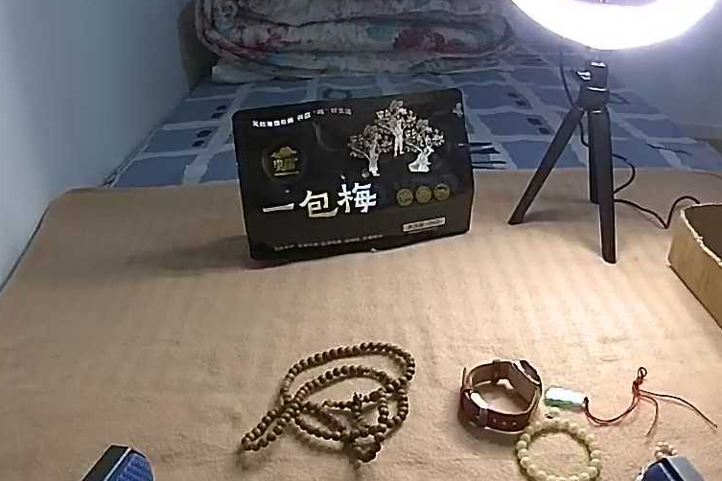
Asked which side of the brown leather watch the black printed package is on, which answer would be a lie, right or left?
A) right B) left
A
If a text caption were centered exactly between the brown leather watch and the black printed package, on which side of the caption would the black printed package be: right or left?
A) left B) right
A
